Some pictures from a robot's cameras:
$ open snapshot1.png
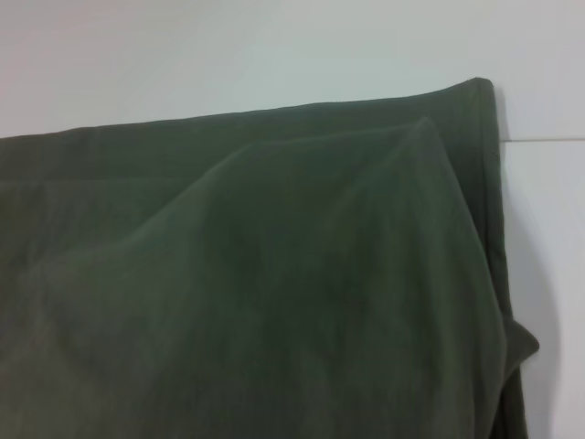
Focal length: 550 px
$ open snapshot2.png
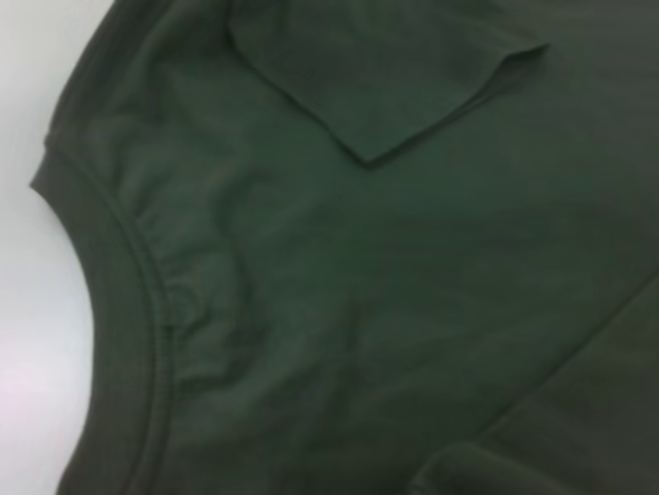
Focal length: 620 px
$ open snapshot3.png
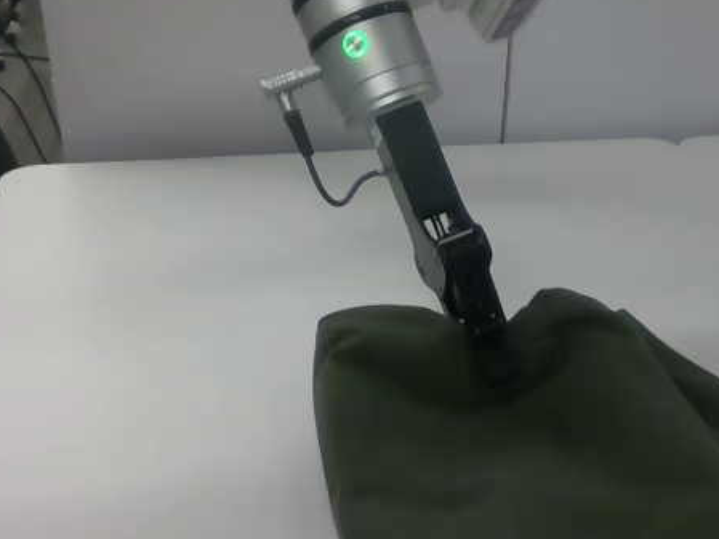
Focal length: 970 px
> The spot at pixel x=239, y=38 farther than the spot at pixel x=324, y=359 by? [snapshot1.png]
About 20.7 cm
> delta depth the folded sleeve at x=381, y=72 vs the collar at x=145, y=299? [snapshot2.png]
About 12.6 cm
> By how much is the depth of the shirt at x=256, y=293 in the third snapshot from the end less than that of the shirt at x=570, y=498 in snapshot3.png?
18.0 cm
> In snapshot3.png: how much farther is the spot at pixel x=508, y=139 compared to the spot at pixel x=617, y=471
About 45.8 cm
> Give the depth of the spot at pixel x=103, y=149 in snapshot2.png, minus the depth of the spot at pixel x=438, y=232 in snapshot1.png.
4.7 cm
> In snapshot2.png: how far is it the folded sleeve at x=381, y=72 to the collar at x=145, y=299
About 20.9 cm
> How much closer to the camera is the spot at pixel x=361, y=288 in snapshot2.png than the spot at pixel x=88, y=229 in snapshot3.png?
45.1 cm
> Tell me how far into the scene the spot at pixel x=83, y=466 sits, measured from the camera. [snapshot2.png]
About 21.6 cm
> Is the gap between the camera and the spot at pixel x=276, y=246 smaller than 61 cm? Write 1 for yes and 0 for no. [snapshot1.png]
1
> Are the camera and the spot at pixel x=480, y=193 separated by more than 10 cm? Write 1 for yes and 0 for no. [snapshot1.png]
1
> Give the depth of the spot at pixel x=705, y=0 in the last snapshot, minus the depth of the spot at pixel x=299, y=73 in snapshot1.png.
48.6 cm
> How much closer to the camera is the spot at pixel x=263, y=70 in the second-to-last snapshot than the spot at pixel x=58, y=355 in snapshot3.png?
20.9 cm
